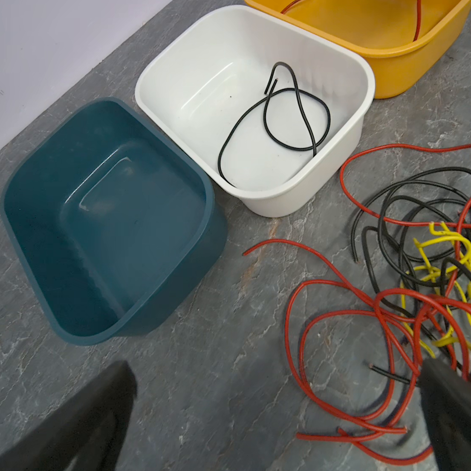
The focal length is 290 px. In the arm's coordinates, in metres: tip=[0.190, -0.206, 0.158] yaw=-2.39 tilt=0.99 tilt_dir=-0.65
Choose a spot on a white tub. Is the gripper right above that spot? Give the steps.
White tub: at (203, 81)
Going straight down, the gripper lands at: (316, 381)
Error right in the image ≈ -0.117 m
Error up in the image ≈ 0.326 m
Image right, in the arm's axes = (cos(yaw), sin(yaw)) = (cos(-2.39), sin(-2.39)) = (-0.731, -0.683)
Image up, in the arm's axes = (-sin(yaw), cos(yaw)) = (0.683, -0.731)
Move = error right × image right + error up × image up = -0.117 × (-0.731, -0.683) + 0.326 × (0.683, -0.731) = (0.308, -0.158) m
New position = tip + move = (0.190, -0.206) + (0.308, -0.158) = (0.498, -0.364) m
Length of the move = √(0.308² + (-0.158)²) = 0.346 m
Lined up (within 0.02 m)? 0.346 ≥ 0.02, so no
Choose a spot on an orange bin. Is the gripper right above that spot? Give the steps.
Orange bin: at (359, 12)
Going straight down, the gripper lands at: (316, 381)
Error right in the image ≈ 0.092 m
Error up in the image ≈ 0.390 m
Image right, in the arm's axes = (cos(yaw), sin(yaw)) = (cos(-2.39), sin(-2.39)) = (-0.731, -0.683)
Image up, in the arm's axes = (-sin(yaw), cos(yaw)) = (0.683, -0.731)
Move = error right × image right + error up × image up = 0.092 × (-0.731, -0.683) + 0.390 × (0.683, -0.731) = (0.199, -0.348) m
New position = tip + move = (0.190, -0.206) + (0.199, -0.348) = (0.389, -0.554) m
Length of the move = √(0.199² + (-0.348)²) = 0.401 m
Lined up (within 0.02 m)? 0.401 ≥ 0.02, so no
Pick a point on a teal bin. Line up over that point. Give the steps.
Teal bin: at (112, 216)
Going straight down, the gripper lands at: (316, 381)
Error right in the image ≈ -0.223 m
Error up in the image ≈ 0.162 m
Image right, in the arm's axes = (cos(yaw), sin(yaw)) = (cos(-2.39), sin(-2.39)) = (-0.731, -0.683)
Image up, in the arm's axes = (-sin(yaw), cos(yaw)) = (0.683, -0.731)
Move = error right × image right + error up × image up = -0.223 × (-0.731, -0.683) + 0.162 × (0.683, -0.731) = (0.274, 0.034) m
New position = tip + move = (0.190, -0.206) + (0.274, 0.034) = (0.464, -0.172) m
Length of the move = √(0.274² + 0.034²) = 0.276 m
Lined up already (within 0.02 m)? 0.276 ≥ 0.02, so no
